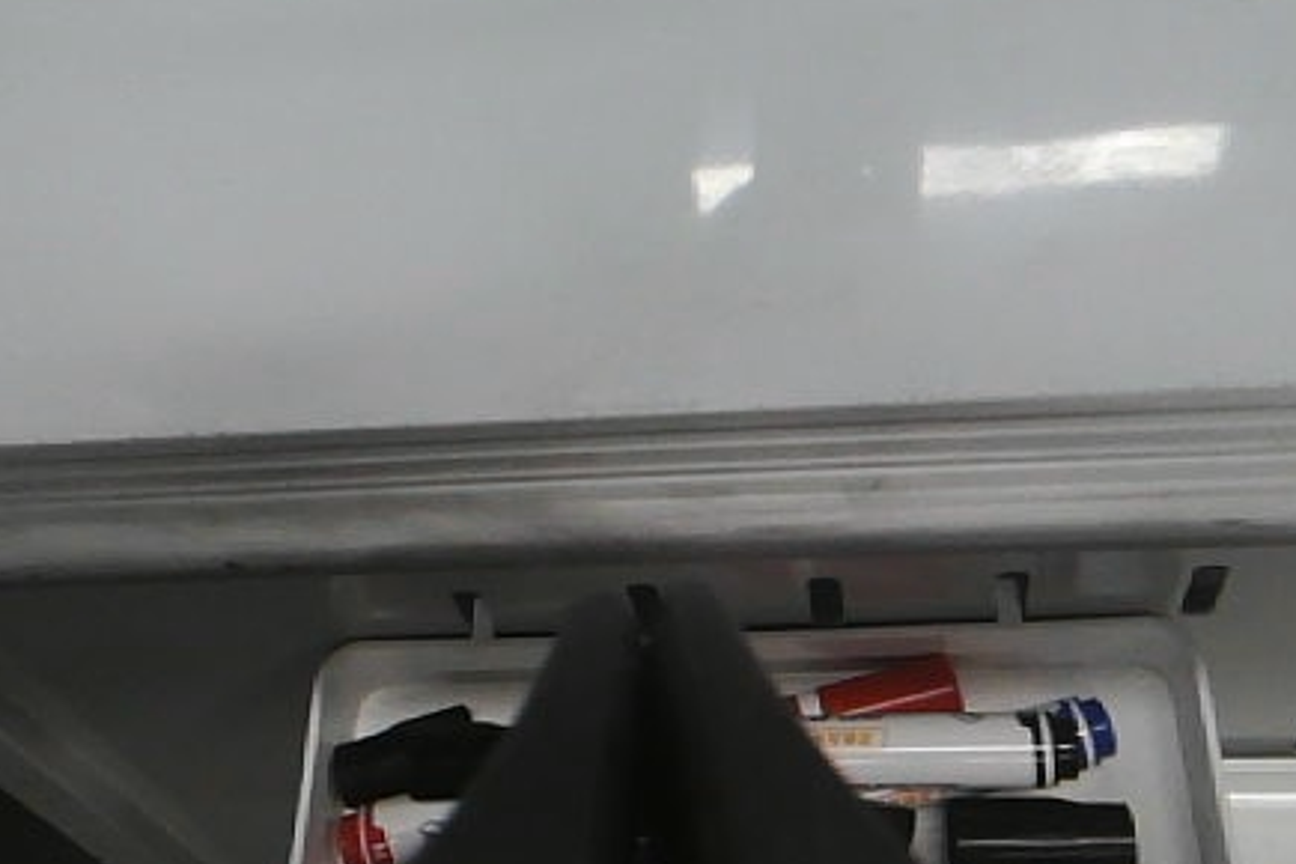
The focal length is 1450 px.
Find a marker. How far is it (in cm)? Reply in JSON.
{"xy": [1050, 746], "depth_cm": 31.6}
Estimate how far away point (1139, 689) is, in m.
0.323
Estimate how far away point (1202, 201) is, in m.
0.181
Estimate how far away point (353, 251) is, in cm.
19.8
